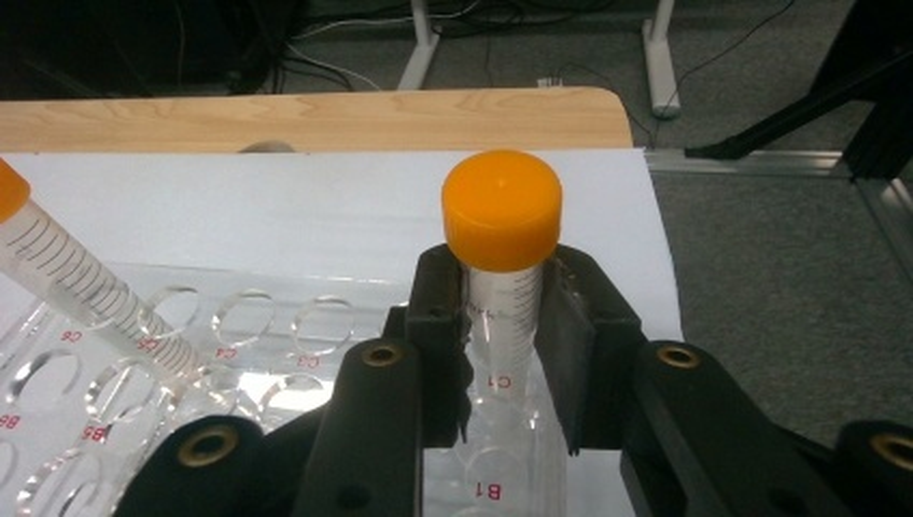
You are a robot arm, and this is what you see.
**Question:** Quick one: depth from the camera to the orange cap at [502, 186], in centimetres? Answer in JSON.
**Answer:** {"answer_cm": 6.7}

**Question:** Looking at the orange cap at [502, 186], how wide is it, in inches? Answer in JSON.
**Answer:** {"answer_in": 0.6}

